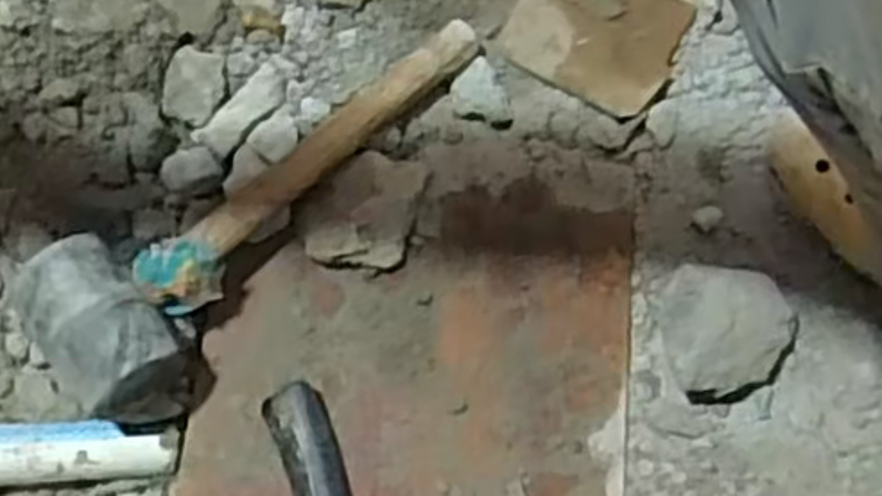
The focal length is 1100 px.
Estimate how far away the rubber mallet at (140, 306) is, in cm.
61.2
